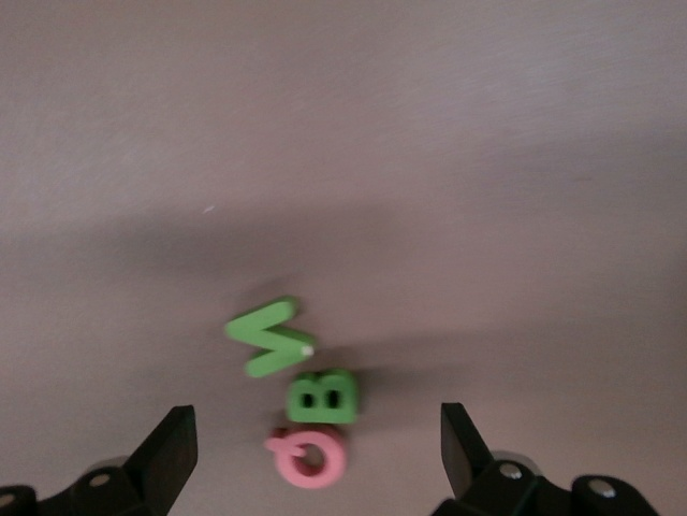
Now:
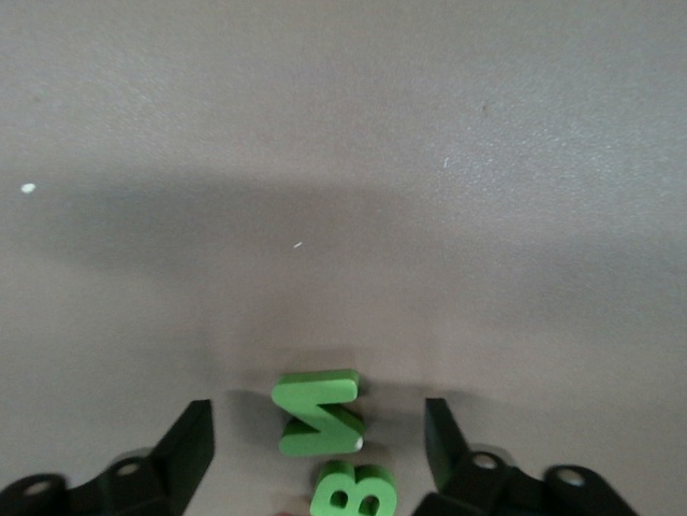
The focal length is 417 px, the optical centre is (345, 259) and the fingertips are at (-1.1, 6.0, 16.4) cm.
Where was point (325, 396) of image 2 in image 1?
[267, 320]
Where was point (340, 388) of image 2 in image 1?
[278, 311]
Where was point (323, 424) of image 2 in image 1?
[275, 343]
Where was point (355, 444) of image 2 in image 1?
[303, 351]
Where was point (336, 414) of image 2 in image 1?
[282, 333]
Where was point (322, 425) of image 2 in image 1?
[274, 344]
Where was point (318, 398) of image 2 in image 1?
[262, 324]
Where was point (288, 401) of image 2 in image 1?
[239, 332]
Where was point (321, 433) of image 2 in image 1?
[276, 352]
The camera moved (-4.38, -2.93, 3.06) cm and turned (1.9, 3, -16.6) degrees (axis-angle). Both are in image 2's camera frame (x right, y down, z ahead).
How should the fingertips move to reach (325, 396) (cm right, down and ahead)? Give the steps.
Match in image 1: (267, 320)
Lens distortion: small
With the camera's turn undone = (267, 320) rotated by (-1.9, -3, 16.6) degrees = (228, 306)
Disparity in x = 228 - 325 = -97 px
Pixels from centre = 228 - 345 = -117 px
Depth = (focal length * move right - pixels from centre * move ahead) / disparity = (417 * (-4.38) - (-117) * 3.06) / (-97) = (-1826.46 - (-358.02)) / (-97) = -1468.44 / (-97) = 15.1 cm
Right of the camera = (x - centre x) * depth / focal length = (325 - 345) * 15.1 / 417 = -0.7 cm
Down from the camera = (y - centre y) * depth / focal length = (396 - 259) * 15.1 / 417 = 5.0 cm
Offset = (right, down, depth) - fingertips = (-0.7, 5.0, 15.1) - (-1.1, 6.0, 16.4) = (0.4, -1.0, -1.3) cm
Between the fingers? maybe
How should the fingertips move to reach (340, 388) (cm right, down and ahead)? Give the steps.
Match in image 1: (278, 311)
Lens distortion: small
With the camera's turn undone = (278, 311) rotated by (-1.9, -3, 16.6) degrees = (241, 301)
Disparity in x = 241 - 340 = -99 px
Pixels from centre = 241 - 345 = -104 px
Depth = (focal length * move right - pixels from centre * move ahead) / disparity = (417 * (-4.38) - (-104) * 3.06) / (-99) = (-1826.46 - (-318.24)) / (-99) = -1508.22 / (-99) = 15.2 cm
Right of the camera = (x - centre x) * depth / focal length = (340 - 345) * 15.2 / 417 = -0.2 cm
Down from the camera = (y - centre y) * depth / focal length = (388 - 259) * 15.2 / 417 = 4.7 cm
Offset = (right, down, depth) - fingertips = (-0.2, 4.7, 15.2) - (-1.1, 6.0, 16.4) = (0.9, -1.3, -1.2) cm
Between the fingers? maybe
